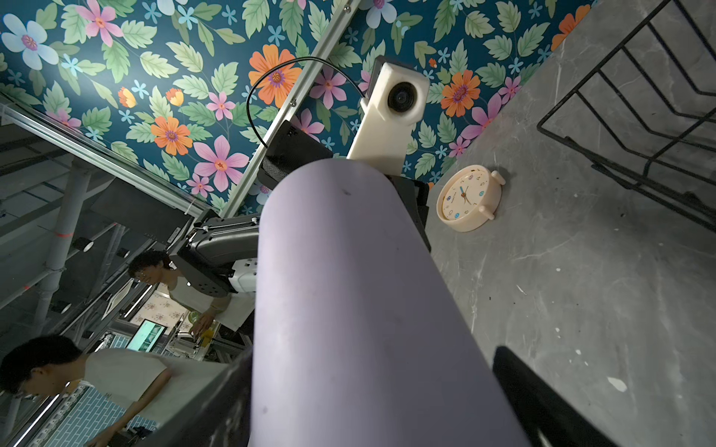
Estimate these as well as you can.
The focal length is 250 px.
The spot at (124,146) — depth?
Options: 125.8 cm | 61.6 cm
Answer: 61.6 cm
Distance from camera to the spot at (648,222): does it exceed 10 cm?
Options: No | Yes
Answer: Yes
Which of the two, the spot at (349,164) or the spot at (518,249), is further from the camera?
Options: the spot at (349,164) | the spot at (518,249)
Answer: the spot at (518,249)
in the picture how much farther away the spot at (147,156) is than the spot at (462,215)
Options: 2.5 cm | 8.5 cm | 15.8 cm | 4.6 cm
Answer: 15.8 cm
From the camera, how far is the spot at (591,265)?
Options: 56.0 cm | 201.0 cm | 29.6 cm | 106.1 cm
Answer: 29.6 cm
